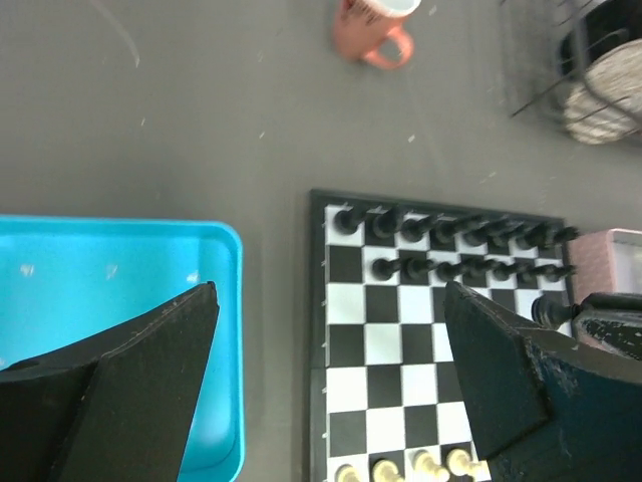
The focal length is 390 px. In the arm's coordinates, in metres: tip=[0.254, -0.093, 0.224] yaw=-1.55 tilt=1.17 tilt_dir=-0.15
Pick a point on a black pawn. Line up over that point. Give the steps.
Black pawn: pixel (348, 220)
Spot straight below the gripper: (245, 323)
Offset right in the picture ≈ 0.082 m
Offset up in the picture ≈ 0.090 m
Picture right, in the arm's axes = (cos(yaw), sin(yaw)) = (cos(-1.55), sin(-1.55)) = (0.021, -1.000)
Picture up, in the arm's axes = (-sin(yaw), cos(yaw)) = (1.000, 0.021)
Move = offset right * picture right + offset up * picture up = 0.082 * (0.021, -1.000) + 0.090 * (1.000, 0.021) = (0.092, -0.080) m
New position = tip + move = (0.254, -0.093) + (0.092, -0.080) = (0.346, -0.173) m
Distance to move = sqrt(0.092^2 + (-0.080)^2) = 0.122 m
Lined up before moving (within 0.02 m)? 0.122 >= 0.02, so no
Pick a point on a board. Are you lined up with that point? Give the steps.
Board: pixel (386, 401)
Spot straight below the gripper: (245, 323)
Offset right in the picture ≈ 0.124 m
Offset up in the picture ≈ -0.067 m
Picture right, in the arm's axes = (cos(yaw), sin(yaw)) = (cos(-1.55), sin(-1.55)) = (0.021, -1.000)
Picture up, in the arm's axes = (-sin(yaw), cos(yaw)) = (1.000, 0.021)
Move = offset right * picture right + offset up * picture up = 0.124 * (0.021, -1.000) + (-0.067) * (1.000, 0.021) = (-0.064, -0.125) m
New position = tip + move = (0.254, -0.093) + (-0.064, -0.125) = (0.190, -0.218) m
Distance to move = sqrt((-0.064)^2 + (-0.125)^2) = 0.140 m
Lined up (within 0.02 m)? 0.140 >= 0.02, so no
